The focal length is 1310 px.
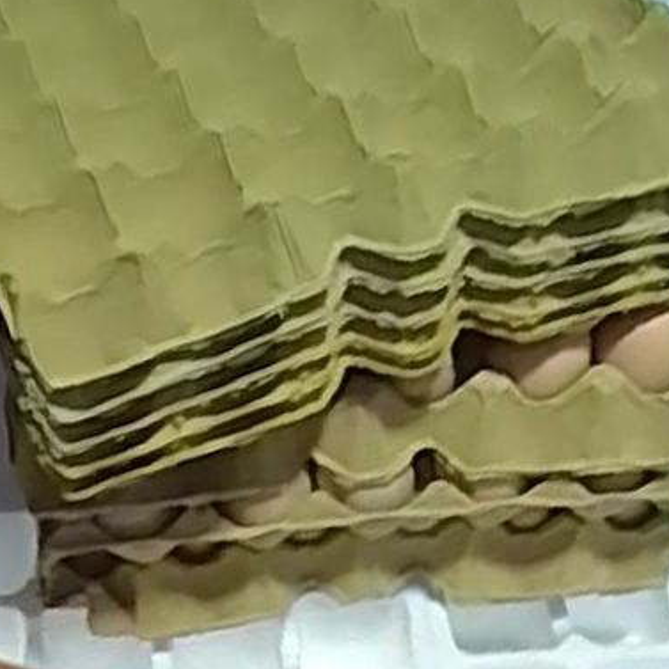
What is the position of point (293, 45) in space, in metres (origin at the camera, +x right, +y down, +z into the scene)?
(-0.016, -0.110, 0.500)

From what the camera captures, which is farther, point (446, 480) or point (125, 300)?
point (446, 480)

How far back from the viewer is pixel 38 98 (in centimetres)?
49.0

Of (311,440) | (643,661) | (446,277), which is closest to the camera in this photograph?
(446,277)

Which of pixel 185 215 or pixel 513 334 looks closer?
pixel 185 215

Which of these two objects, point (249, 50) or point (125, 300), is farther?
point (249, 50)

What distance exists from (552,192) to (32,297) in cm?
18.9

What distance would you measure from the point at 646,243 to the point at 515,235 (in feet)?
0.19

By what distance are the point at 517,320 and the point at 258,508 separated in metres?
0.13

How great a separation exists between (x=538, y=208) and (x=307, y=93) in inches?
3.77

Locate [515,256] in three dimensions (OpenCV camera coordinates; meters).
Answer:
(0.067, -0.029, 0.489)

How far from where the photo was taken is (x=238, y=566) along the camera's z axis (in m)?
0.58

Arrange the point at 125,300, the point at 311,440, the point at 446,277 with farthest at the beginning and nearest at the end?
the point at 311,440 > the point at 446,277 > the point at 125,300

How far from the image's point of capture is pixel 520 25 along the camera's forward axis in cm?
53.2

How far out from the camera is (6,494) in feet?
2.07

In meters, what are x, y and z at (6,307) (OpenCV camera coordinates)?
(-0.107, -0.009, 0.424)

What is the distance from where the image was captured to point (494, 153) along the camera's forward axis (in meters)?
0.47

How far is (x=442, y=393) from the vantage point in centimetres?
53.6

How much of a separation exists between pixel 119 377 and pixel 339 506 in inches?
5.59

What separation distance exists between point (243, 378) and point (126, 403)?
0.04m

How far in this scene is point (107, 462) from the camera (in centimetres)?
46.1

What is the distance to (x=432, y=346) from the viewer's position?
496mm

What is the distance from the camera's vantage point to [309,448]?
1.748 feet
